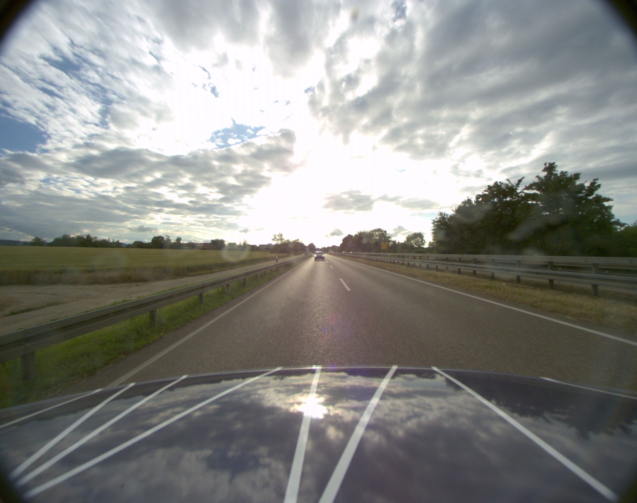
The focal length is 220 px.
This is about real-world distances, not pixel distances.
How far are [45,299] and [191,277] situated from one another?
935 centimetres

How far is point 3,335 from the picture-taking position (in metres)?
6.98

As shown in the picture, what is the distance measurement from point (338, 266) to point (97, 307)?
59.8 ft

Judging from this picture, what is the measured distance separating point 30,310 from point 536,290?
67.1ft

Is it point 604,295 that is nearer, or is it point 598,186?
point 604,295

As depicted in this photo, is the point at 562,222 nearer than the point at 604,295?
No

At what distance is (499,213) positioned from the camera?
2390cm

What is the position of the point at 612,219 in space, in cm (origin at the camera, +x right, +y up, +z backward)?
(2168, 256, -1658)

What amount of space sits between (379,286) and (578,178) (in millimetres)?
22959

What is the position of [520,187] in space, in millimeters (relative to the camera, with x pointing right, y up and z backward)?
(23058, 7621, -25752)

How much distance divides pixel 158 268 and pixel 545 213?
34.5 metres

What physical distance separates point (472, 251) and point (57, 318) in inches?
1525

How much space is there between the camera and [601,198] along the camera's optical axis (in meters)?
18.3

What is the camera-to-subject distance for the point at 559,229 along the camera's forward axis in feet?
62.2

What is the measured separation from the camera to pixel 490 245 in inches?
1066

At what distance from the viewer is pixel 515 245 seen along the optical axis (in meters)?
23.9

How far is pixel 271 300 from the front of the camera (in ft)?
25.5

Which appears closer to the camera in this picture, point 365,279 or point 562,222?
point 365,279

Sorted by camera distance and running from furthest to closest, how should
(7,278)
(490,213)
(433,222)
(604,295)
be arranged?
(433,222), (490,213), (7,278), (604,295)

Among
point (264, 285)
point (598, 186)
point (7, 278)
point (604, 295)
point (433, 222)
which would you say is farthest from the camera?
point (433, 222)

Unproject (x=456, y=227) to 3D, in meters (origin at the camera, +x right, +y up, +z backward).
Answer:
(19.37, 3.74, -31.67)

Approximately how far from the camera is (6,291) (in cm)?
1369

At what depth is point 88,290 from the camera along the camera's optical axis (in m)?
14.4
